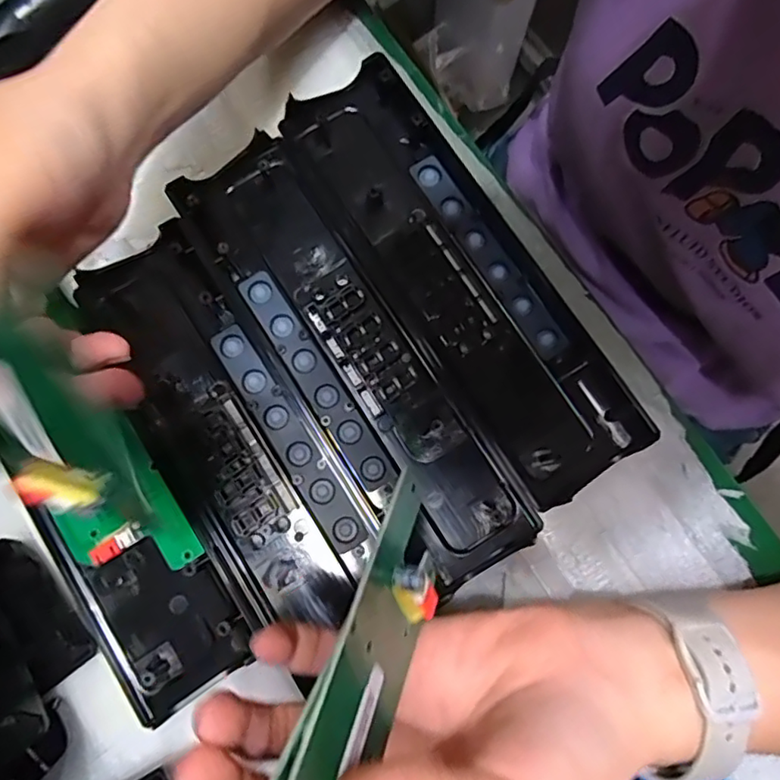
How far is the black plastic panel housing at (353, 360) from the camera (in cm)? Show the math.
Endpoints: (220, 171), (491, 564)
True size: about 24.0 cm
Size in pixels = sqrt((491 - 220)^2 + (564 - 171)^2) = 477 px
Focal length: about 570 px
Distance from the camera = focal length * true size / size in pixels = 570 * 24.0 / 477 = 28.7 cm
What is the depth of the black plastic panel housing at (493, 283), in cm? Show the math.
Endpoints: (325, 95), (601, 475)
True size: about 24.4 cm
Size in pixels = sqrt((601 - 325)^2 + (475 - 95)^2) = 470 px
Distance from the camera = focal length * true size / size in pixels = 570 * 24.4 / 470 = 29.6 cm
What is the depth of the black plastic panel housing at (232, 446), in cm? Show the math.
Endpoints: (118, 262), (341, 621)
True size: about 20.9 cm
Size in pixels = sqrt((341 - 118)^2 + (621 - 262)^2) = 423 px
Distance from the camera = focal length * true size / size in pixels = 570 * 20.9 / 423 = 28.2 cm
